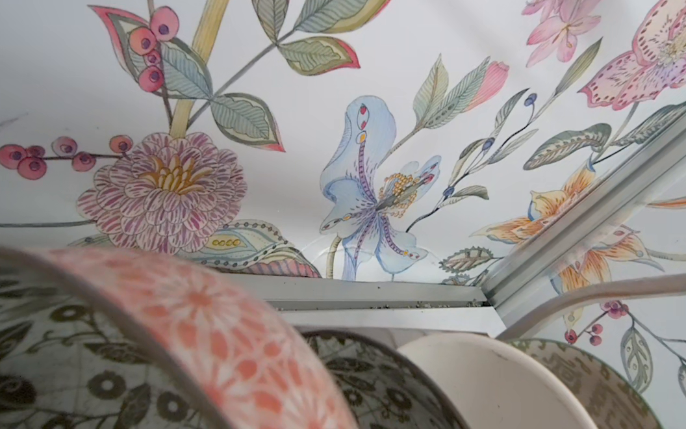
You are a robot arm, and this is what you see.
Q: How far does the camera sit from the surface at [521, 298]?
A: 59.1 cm.
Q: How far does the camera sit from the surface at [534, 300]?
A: 58.0 cm.
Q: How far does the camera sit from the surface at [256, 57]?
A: 22.4 cm.
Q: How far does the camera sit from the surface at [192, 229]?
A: 28.0 cm.
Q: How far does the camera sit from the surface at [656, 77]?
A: 40.2 cm.
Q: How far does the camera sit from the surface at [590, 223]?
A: 52.6 cm.
